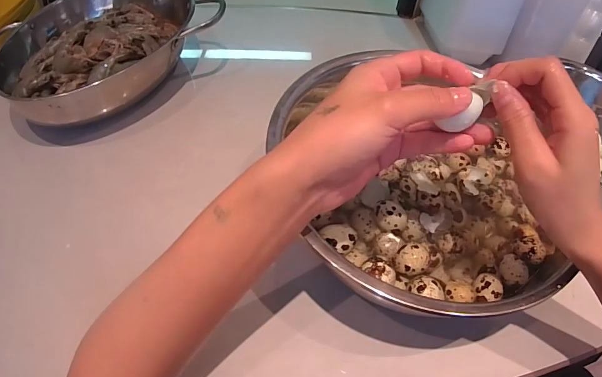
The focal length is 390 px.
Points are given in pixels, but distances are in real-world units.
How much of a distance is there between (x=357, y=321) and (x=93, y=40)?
0.453 meters

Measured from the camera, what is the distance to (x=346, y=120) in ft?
0.610

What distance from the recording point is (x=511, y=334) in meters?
0.284

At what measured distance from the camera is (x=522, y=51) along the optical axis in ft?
1.650

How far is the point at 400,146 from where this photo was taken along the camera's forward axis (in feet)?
0.754

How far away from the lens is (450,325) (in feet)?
0.969

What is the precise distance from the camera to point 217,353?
27.5 centimetres

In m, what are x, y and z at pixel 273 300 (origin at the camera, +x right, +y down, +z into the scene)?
(-0.026, 0.091, 0.307)

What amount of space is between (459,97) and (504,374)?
0.234 m

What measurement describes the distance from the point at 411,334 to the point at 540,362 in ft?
0.404

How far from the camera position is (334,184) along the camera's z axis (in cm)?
20.2

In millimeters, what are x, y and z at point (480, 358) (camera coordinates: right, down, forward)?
(140, 145, 272)

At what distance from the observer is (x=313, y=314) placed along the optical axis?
0.300 meters

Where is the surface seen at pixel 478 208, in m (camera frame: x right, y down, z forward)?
(0.157, 0.019, 0.315)

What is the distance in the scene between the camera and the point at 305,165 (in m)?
0.188
